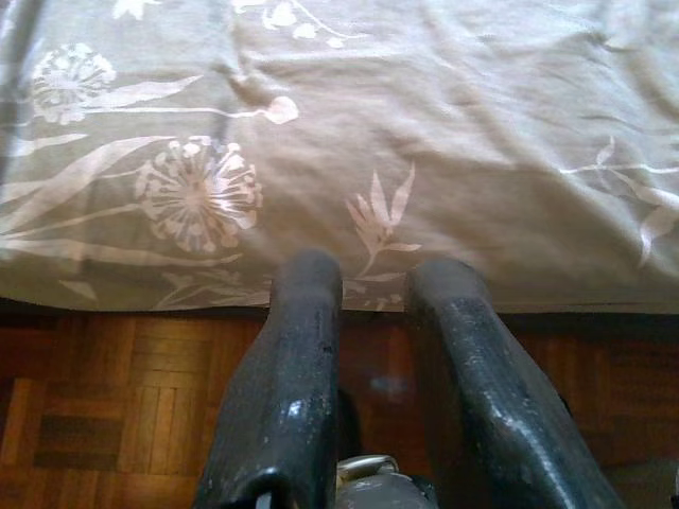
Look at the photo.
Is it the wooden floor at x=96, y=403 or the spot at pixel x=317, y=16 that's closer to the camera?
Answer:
spot at pixel x=317, y=16
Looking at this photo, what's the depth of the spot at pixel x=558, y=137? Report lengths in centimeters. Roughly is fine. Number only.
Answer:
28
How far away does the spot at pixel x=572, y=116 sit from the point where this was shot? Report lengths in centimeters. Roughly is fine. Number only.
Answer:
28
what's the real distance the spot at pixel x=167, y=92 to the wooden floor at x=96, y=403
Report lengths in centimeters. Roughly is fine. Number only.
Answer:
57
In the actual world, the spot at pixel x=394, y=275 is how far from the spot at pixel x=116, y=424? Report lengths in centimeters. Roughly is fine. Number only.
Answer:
58
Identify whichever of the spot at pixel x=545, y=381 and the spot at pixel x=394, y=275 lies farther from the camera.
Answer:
spot at pixel x=394, y=275
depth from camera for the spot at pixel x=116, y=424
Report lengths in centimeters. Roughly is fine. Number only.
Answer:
66
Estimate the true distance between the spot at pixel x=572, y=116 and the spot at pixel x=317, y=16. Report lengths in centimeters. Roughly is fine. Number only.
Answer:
19
